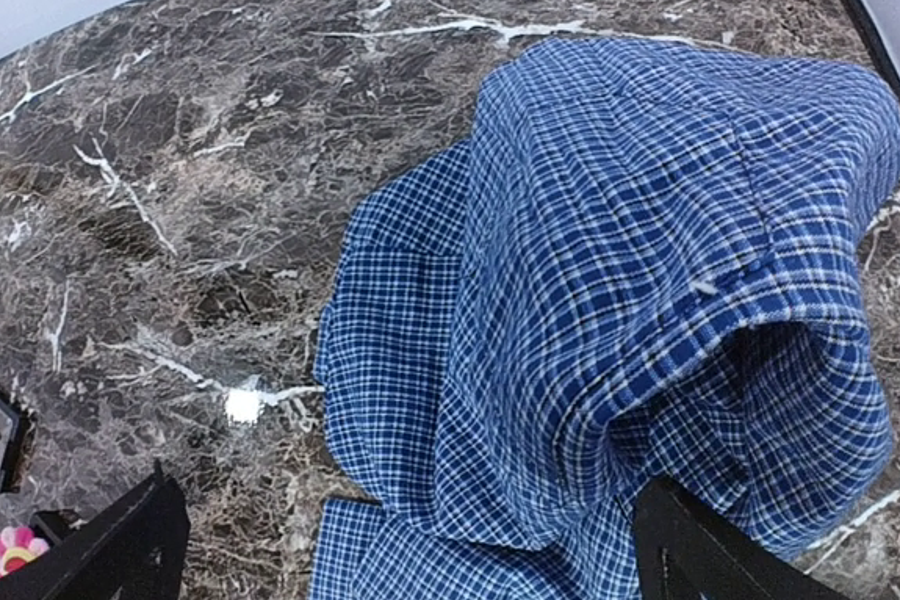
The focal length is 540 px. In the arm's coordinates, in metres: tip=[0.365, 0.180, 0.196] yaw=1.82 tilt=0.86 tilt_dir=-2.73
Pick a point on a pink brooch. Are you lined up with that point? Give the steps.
Pink brooch: at (16, 545)
Spot straight below the gripper: (471, 479)
Error right in the image ≈ -0.305 m
Error up in the image ≈ -0.082 m
Image right, in the arm's axes = (cos(yaw), sin(yaw)) = (cos(1.82), sin(1.82)) = (-0.247, 0.969)
Image up, in the arm's axes = (-sin(yaw), cos(yaw)) = (-0.969, -0.247)
Move = error right · image right + error up · image up = -0.305 · (-0.247, 0.969) + (-0.082) · (-0.969, -0.247) = (0.155, -0.275) m
Goal = tip + move = (0.365, 0.180) + (0.155, -0.275) = (0.520, -0.095) m
Distance to move = √(0.155² + (-0.275)²) = 0.316 m
Lined up (within 0.02 m)? 0.316 ≥ 0.02, so no
